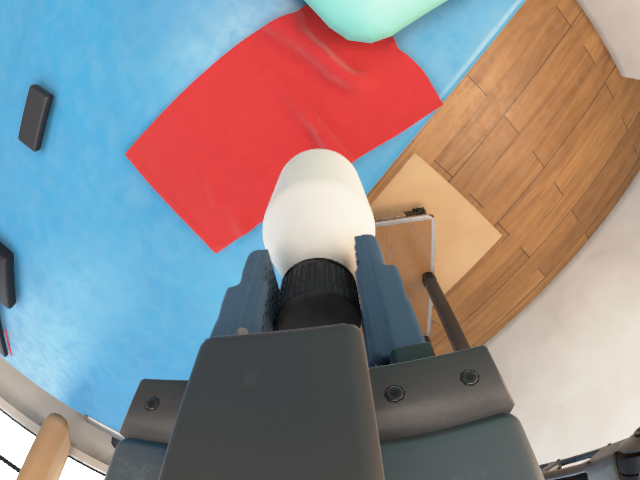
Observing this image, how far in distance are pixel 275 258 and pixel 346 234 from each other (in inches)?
1.70

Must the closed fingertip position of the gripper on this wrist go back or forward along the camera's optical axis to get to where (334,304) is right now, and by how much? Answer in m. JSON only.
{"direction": "back", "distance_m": 0.030}

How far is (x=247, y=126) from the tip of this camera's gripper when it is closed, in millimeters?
378

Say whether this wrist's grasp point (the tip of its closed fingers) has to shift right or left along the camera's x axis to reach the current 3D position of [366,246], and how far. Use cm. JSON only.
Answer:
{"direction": "right", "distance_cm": 2.3}

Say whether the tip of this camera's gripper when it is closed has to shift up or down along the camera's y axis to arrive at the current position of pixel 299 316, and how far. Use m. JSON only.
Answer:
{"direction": "down", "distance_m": 0.020}

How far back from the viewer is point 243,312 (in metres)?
0.111

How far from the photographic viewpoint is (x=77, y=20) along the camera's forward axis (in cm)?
34.4

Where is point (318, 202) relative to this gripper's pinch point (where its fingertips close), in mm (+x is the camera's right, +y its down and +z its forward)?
(2, -34, 18)

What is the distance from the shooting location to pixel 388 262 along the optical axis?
1.281 m

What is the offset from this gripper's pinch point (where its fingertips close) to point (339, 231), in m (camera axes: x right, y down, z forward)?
(0.013, -0.018, 0.008)

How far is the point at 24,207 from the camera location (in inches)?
20.28

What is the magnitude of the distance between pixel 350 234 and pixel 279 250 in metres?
0.040

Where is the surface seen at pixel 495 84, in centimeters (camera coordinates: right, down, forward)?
(72.8, -64.5, 104.4)

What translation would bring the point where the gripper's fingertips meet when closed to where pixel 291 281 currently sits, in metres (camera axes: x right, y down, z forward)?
(-0.010, 0.005, -0.020)

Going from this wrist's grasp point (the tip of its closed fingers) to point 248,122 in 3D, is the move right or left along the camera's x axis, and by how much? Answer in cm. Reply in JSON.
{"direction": "left", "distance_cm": 11.0}

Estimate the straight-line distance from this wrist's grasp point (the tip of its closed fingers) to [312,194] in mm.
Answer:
45

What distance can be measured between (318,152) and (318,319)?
16.3 cm

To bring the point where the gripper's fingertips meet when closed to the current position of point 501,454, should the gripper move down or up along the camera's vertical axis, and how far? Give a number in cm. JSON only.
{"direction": "down", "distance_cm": 2.7}

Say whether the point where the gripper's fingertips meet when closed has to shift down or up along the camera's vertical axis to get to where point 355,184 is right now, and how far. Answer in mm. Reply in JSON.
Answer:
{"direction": "up", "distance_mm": 51}

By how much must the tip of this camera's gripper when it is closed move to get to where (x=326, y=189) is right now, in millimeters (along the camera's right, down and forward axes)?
(6, -43, 25)
